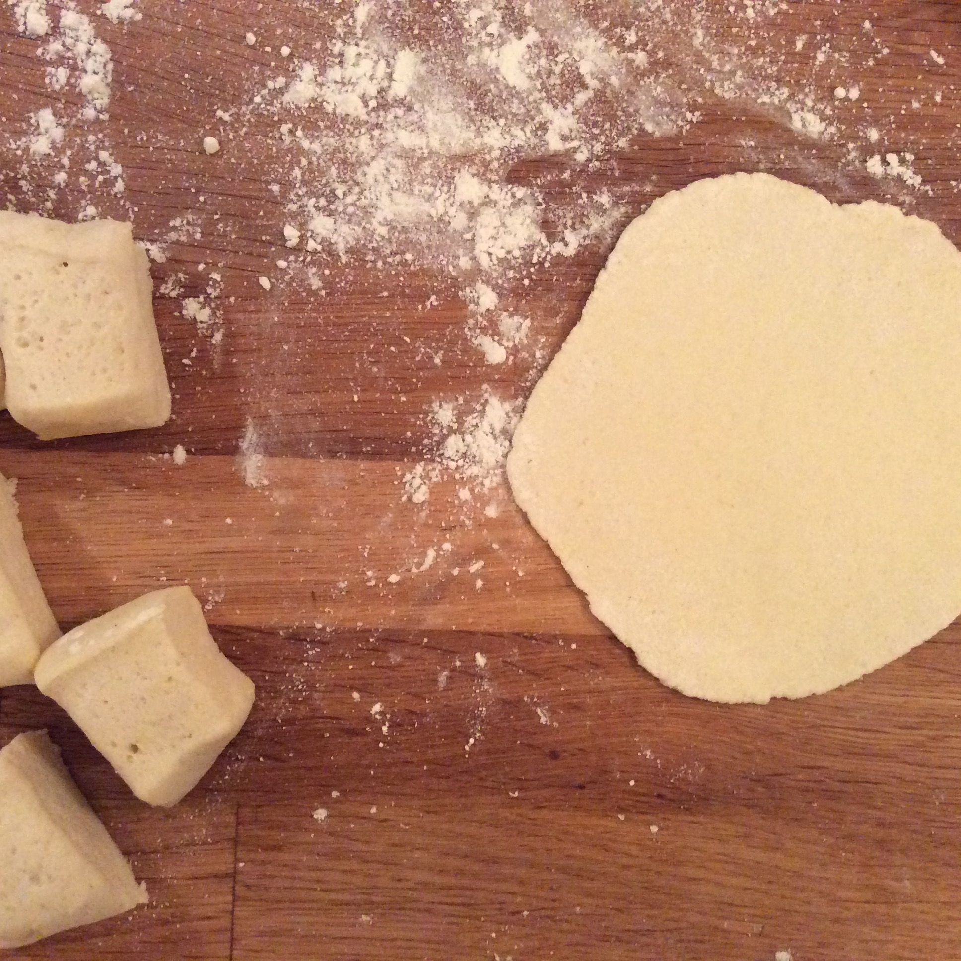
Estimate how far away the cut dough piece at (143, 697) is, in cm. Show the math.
Opposite edges: (64, 634), (200, 780)
Actual span: about 5.0 cm
Span in pixels = sqrt((200 - 64)^2 + (780 - 634)^2) = 200 px
Focal length: about 1200 px
Distance from the camera = focal length * actual span / span in pixels = 1200 * 5.0 / 200 = 30.0 cm
